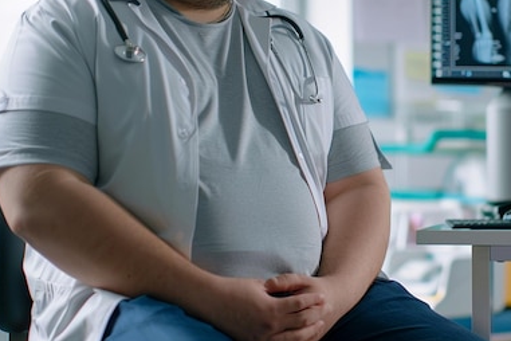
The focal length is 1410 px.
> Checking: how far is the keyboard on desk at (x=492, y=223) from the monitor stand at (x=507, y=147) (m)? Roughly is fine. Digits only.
0.45
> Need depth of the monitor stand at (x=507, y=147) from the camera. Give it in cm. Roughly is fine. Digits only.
406
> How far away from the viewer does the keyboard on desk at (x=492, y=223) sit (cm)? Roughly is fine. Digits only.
366
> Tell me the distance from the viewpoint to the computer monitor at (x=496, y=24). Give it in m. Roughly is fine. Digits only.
4.06
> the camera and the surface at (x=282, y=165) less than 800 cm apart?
yes
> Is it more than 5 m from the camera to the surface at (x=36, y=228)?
no
